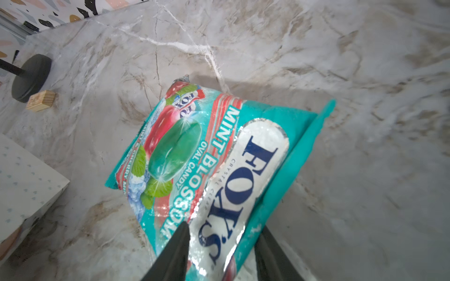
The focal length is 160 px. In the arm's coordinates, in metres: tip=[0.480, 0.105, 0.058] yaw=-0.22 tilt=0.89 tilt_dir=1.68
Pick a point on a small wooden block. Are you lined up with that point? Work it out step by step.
Small wooden block: at (41, 100)
Where the gripper would land if lowered vertically: (219, 229)
Gap right in the picture ≈ -0.371 m
Gap up in the picture ≈ 0.188 m
Picture right, in the arm's axes = (cos(yaw), sin(yaw)) = (cos(-0.22), sin(-0.22)) = (0.976, -0.218)
Picture up, in the arm's axes = (-sin(yaw), cos(yaw)) = (0.218, 0.976)
Move = gap right × picture right + gap up × picture up = -0.371 × (0.976, -0.218) + 0.188 × (0.218, 0.976) = (-0.321, 0.264) m
New position = tip + move = (0.480, 0.105) + (-0.321, 0.264) = (0.159, 0.369) m
Distance to move = √((-0.321)² + 0.264²) = 0.416 m
Lined up (within 0.02 m)? 0.416 ≥ 0.02, so no
